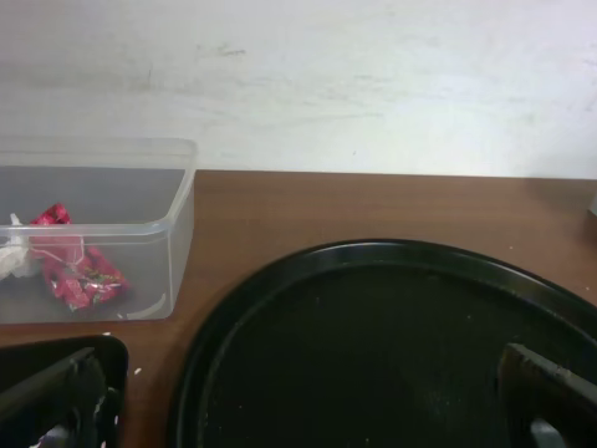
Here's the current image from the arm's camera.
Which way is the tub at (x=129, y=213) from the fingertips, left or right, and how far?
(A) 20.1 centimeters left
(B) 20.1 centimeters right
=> A
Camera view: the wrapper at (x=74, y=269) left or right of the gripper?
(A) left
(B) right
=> A
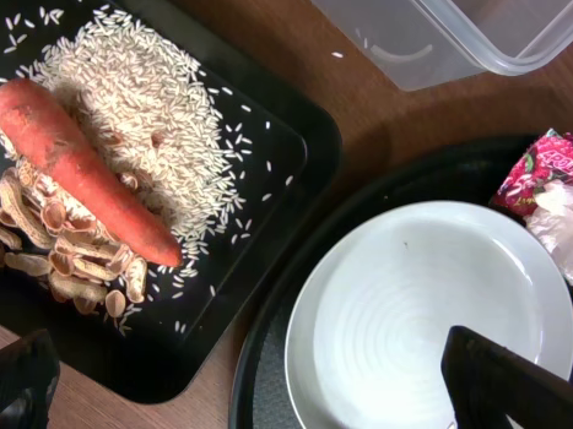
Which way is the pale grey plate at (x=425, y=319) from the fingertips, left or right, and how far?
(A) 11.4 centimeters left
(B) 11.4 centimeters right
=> B
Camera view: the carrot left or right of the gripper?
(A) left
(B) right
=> A
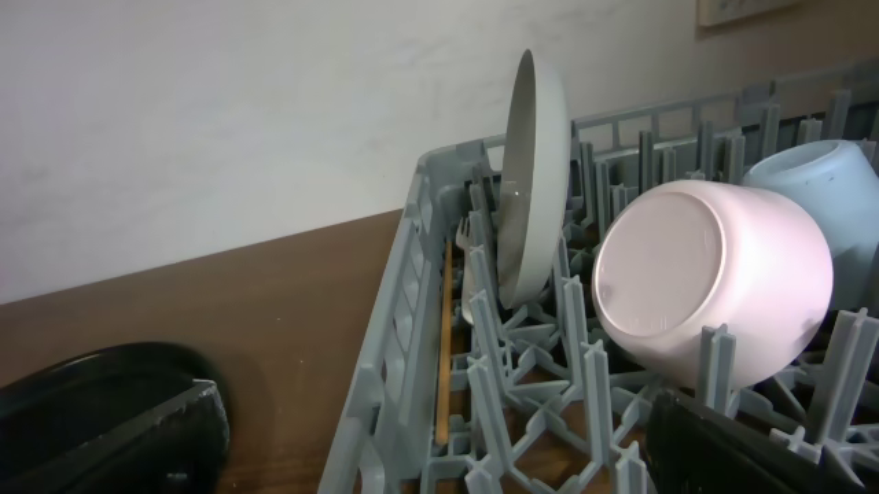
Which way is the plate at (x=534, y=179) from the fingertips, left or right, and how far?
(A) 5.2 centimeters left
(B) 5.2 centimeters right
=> B
